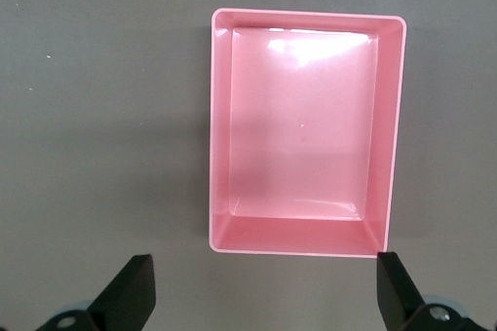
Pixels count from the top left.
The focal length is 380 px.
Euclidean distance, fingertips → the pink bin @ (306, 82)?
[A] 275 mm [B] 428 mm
B

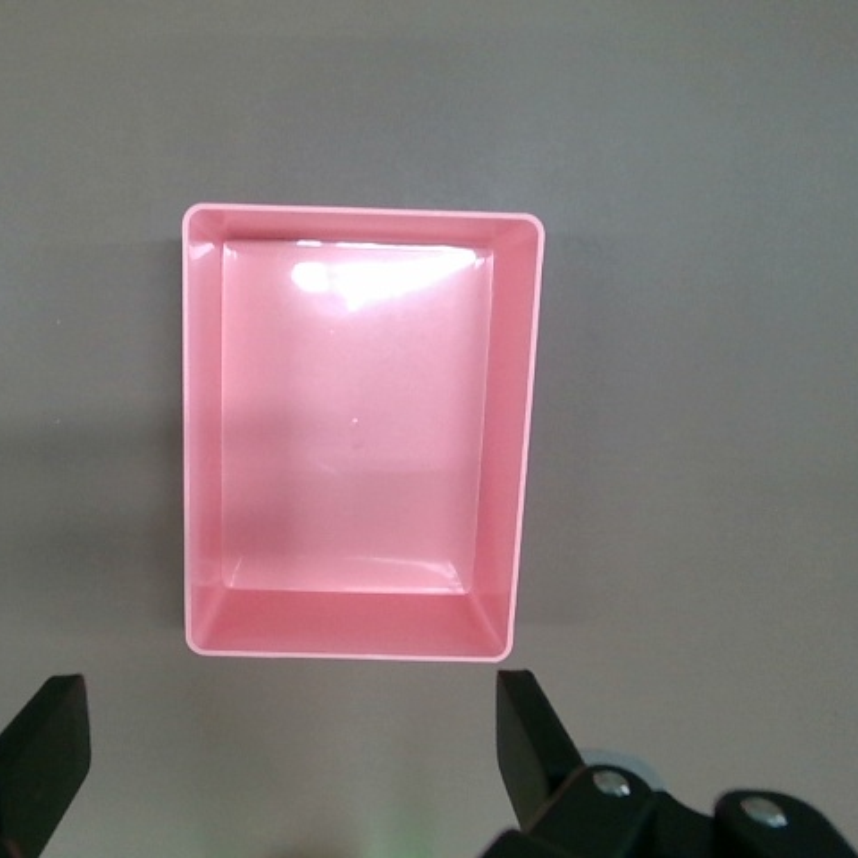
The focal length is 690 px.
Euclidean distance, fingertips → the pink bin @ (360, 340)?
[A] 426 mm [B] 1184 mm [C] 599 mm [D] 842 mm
A

